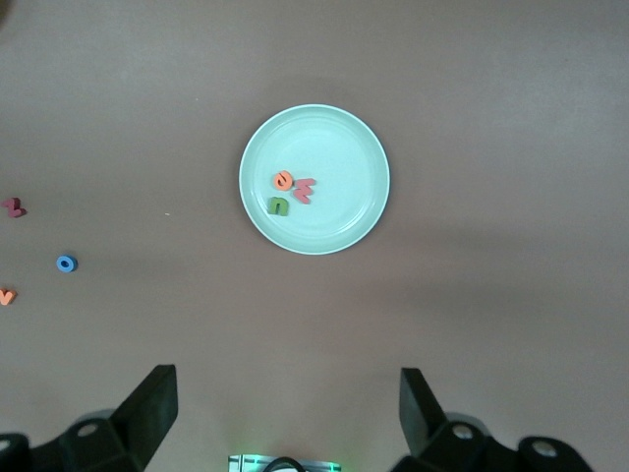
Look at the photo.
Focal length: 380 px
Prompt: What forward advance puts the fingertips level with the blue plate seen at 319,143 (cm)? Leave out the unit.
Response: 36.2

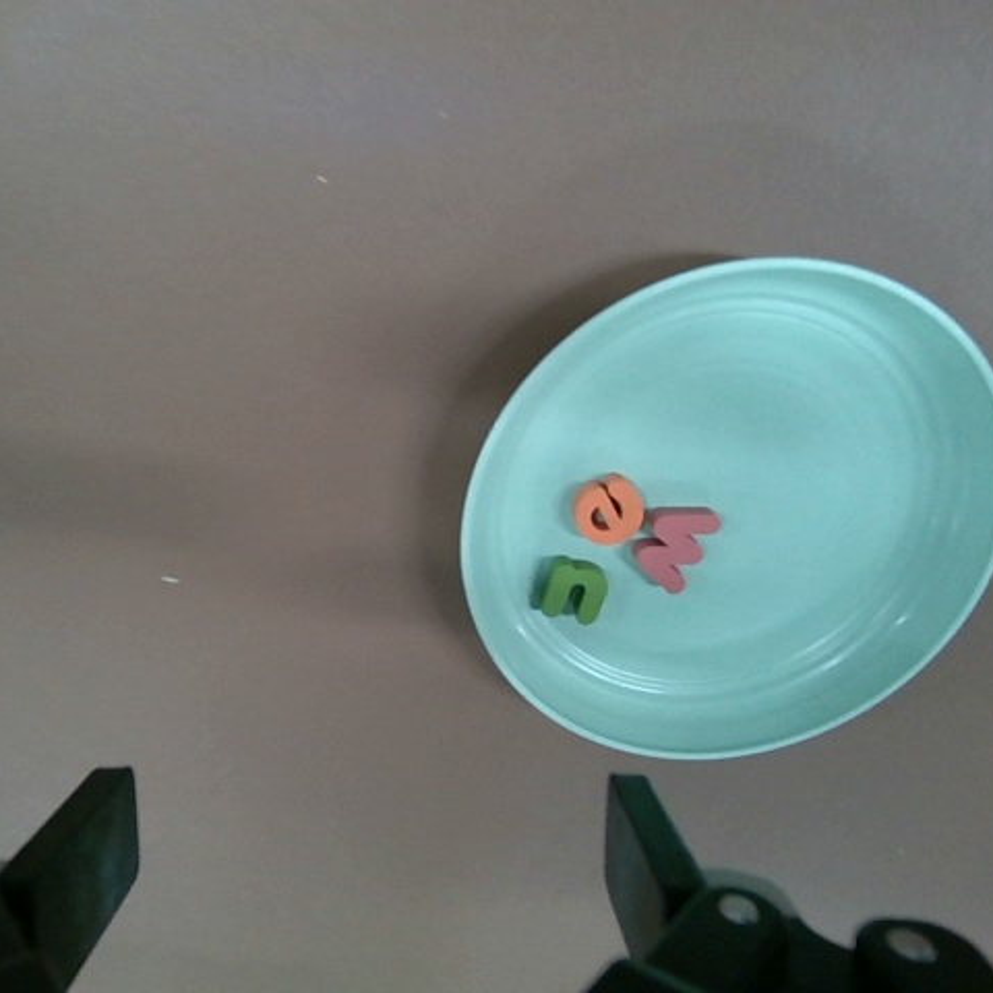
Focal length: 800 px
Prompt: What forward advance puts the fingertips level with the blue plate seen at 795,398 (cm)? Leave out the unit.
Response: 13.3

